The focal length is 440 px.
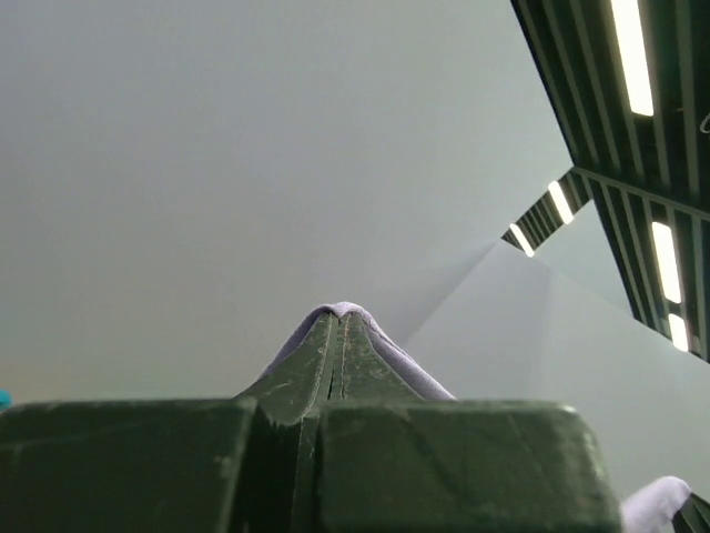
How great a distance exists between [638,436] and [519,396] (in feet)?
0.80

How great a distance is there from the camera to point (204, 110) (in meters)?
0.67

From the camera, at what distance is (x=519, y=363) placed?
1.05 metres

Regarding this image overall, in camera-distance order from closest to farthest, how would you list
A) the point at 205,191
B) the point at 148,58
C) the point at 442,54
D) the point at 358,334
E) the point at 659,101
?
the point at 358,334 → the point at 148,58 → the point at 205,191 → the point at 442,54 → the point at 659,101

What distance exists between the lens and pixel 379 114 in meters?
0.81

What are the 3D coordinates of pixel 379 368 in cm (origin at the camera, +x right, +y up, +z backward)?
(0.5, -2.0, -9.3)

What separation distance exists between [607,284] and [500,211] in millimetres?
1886

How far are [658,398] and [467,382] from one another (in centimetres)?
40.3

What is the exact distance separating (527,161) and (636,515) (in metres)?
0.77

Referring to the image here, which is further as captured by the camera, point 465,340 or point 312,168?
point 465,340

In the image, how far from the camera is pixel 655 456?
0.88m

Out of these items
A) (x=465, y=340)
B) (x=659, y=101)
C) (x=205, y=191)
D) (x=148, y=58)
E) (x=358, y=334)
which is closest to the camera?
(x=358, y=334)

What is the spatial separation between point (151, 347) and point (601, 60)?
2.11 m

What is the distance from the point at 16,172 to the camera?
24.14 inches

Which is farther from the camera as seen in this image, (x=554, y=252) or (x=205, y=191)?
(x=554, y=252)

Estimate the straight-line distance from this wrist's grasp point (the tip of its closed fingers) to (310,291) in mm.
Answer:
813

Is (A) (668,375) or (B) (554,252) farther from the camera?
(B) (554,252)

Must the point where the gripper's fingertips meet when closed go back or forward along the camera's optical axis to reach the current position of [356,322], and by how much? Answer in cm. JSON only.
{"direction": "back", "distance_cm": 2.1}

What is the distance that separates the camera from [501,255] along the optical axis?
45.41 inches

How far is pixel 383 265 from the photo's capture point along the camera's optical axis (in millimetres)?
1009

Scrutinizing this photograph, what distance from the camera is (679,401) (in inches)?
35.50

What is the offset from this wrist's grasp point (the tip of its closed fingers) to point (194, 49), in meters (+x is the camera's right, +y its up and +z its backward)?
(-0.231, 0.340, -0.475)

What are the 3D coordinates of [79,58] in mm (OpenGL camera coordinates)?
(-374, 288, -576)

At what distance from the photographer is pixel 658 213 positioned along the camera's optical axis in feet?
7.48

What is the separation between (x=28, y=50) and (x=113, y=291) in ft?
1.25

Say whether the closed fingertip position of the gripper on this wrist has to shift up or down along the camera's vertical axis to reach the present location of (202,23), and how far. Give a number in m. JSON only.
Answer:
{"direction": "up", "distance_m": 0.370}

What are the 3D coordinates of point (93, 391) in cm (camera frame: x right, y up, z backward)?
(-51.7, -23.2, -84.1)
